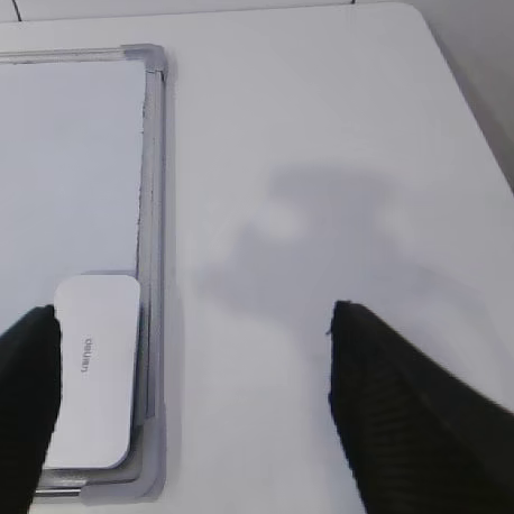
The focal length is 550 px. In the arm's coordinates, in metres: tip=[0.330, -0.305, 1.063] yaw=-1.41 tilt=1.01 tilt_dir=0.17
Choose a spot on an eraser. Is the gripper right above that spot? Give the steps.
Eraser: pixel (98, 372)
Going straight down, the gripper lands at: (196, 505)
Error right in the image ≈ -0.062 m
Error up in the image ≈ 0.073 m
Image right, in the arm's axes = (cos(yaw), sin(yaw)) = (cos(-1.41), sin(-1.41)) = (0.160, -0.987)
Image up, in the arm's axes = (-sin(yaw), cos(yaw)) = (0.987, 0.160)
Move = error right · image right + error up · image up = -0.062 · (0.160, -0.987) + 0.073 · (0.987, 0.160) = (0.062, 0.073) m
Target = tip + move = (0.330, -0.305) + (0.062, 0.073) = (0.392, -0.232) m
Distance to move = √(0.062² + 0.073²) = 0.096 m
Lined up (within 0.02 m)? 0.096 ≥ 0.02, so no
